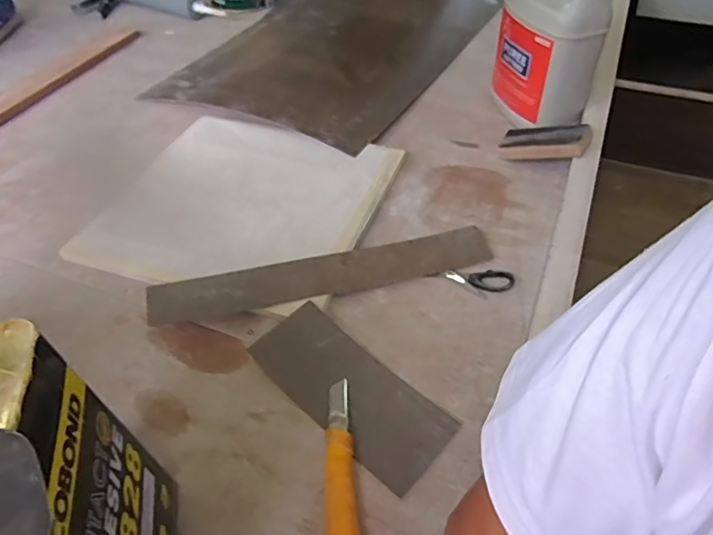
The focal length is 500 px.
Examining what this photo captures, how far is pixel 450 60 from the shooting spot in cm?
100.2

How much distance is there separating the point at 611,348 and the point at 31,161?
88.6 cm

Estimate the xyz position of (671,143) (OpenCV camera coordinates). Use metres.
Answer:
(0.785, -0.307, 1.233)

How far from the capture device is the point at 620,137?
49.85 inches

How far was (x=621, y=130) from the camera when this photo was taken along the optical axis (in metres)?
1.255

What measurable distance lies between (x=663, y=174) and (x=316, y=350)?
114.6 cm

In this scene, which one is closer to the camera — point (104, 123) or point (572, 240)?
point (572, 240)

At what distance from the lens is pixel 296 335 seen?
0.545 meters

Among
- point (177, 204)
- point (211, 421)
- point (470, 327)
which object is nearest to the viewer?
point (211, 421)

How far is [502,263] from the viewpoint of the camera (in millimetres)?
621

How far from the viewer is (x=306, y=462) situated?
46.8 cm

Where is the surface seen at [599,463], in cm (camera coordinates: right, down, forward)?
(10.7, 8.6, 21.1)

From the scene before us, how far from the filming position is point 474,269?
61.5 cm

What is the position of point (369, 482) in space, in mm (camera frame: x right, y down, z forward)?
(12, 197, 449)

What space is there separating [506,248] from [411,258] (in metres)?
0.127

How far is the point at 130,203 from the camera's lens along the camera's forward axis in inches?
28.40

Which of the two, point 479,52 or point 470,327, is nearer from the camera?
point 470,327

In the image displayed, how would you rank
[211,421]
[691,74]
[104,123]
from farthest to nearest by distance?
1. [691,74]
2. [104,123]
3. [211,421]

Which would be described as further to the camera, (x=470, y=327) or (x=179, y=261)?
(x=179, y=261)

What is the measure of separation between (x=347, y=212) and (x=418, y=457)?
1.131ft

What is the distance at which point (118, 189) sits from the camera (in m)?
0.752

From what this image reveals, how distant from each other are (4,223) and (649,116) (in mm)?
1335

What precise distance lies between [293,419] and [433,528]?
0.167 meters
